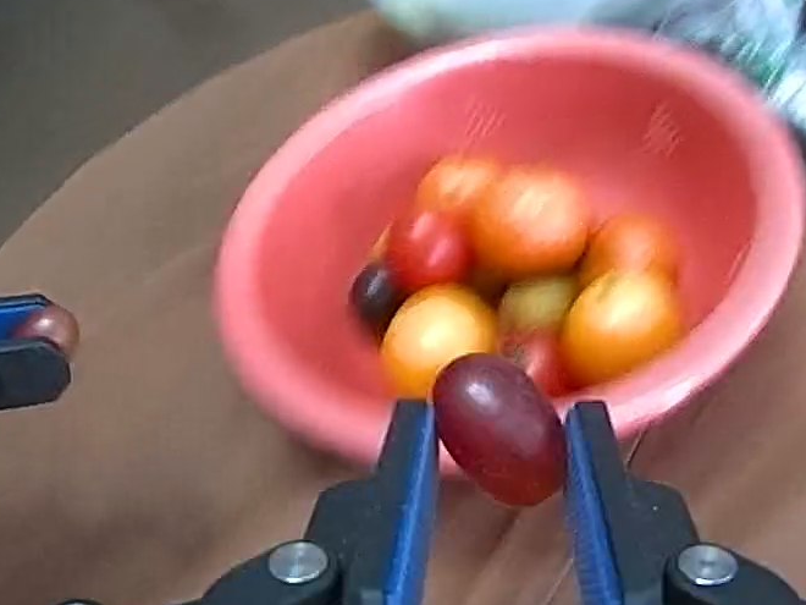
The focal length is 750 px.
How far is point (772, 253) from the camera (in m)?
0.20
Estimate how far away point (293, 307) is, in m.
0.25
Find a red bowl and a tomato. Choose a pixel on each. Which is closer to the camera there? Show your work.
Red bowl: pixel (647, 121), depth ≈ 29.3 cm
Tomato: pixel (627, 320), depth ≈ 20.8 cm
Compare the depths: 20.8 < 29.3
Closer to the camera: tomato
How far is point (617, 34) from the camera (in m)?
0.29
